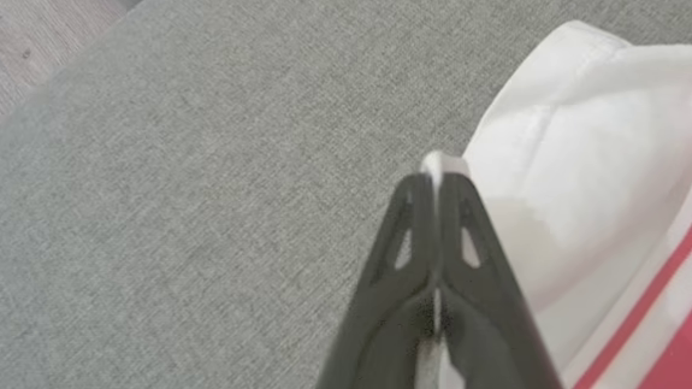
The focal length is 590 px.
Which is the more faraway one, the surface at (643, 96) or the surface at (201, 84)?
the surface at (201, 84)
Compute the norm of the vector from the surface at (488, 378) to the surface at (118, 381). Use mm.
151 millimeters
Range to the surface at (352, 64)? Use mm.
199 millimeters
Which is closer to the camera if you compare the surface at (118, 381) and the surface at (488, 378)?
the surface at (488, 378)
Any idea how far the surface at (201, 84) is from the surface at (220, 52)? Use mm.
14 millimeters
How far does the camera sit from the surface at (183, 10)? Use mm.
239 millimeters
